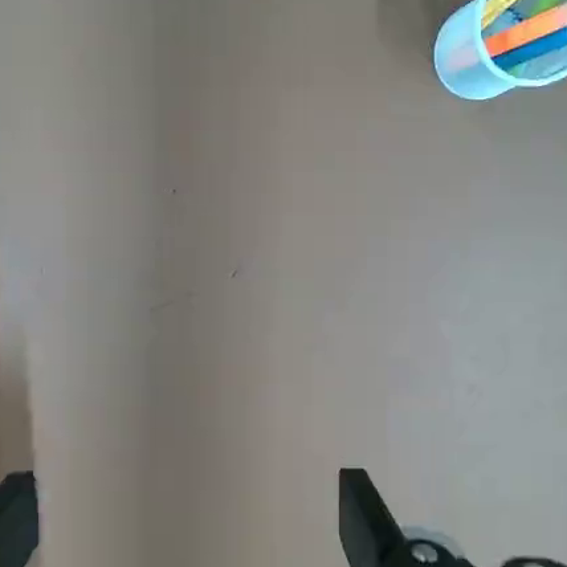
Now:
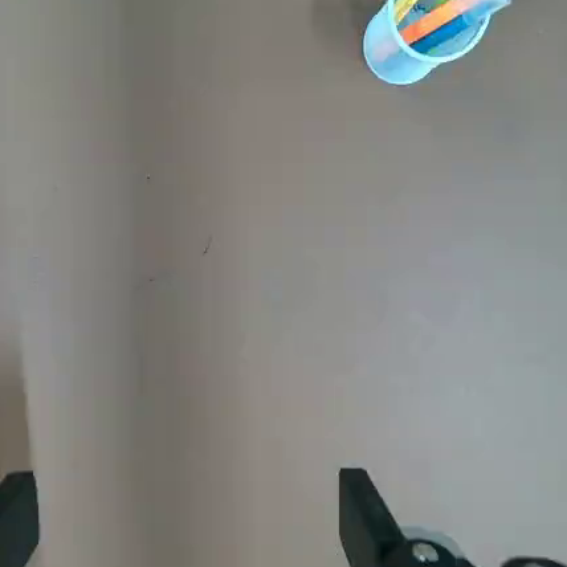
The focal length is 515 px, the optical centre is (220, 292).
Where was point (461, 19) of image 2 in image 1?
[565, 32]
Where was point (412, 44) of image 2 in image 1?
[496, 57]
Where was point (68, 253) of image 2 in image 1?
[82, 267]
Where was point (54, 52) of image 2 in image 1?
[77, 40]
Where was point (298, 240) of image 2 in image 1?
[338, 270]
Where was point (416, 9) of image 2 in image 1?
[509, 15]
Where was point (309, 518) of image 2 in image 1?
[323, 562]
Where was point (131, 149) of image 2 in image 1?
[158, 155]
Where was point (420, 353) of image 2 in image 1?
[463, 402]
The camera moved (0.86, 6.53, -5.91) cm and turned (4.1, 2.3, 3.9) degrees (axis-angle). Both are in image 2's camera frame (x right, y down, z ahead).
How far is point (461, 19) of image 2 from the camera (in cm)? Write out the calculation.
In image 1: (565, 32)
Lens distortion: small
With the camera's turn undone = (565, 32) rotated by (-4.1, -2.3, -3.9) degrees = (509, 62)
Disparity in x = 509 - 461 = 48 px
Pixels from centre = 509 - 220 = 289 px
Depth = (focal length × move right - pixels from centre × move ahead) / disparity = (515 × 0.86 - 289 × (-5.91)) / 48 = (442.9 - (-1707.99)) / 48 = 2150.89 / 48 = 44.8 cm
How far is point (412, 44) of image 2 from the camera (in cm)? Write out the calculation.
In image 1: (496, 57)
Lens distortion: small
With the camera's turn undone = (496, 57) rotated by (-4.1, -2.3, -3.9) degrees = (448, 88)
Disparity in y = 88 - 44 = 44 px
Pixels from centre = 88 - 292 = -204 px
Depth = (focal length × move down - pixels from centre × move ahead) / disparity = (515 × 6.53 - (-204) × (-5.91)) / 44 = (3362.95 - 1205.64) / 44 = 2157.31 / 44 = 49.0 cm
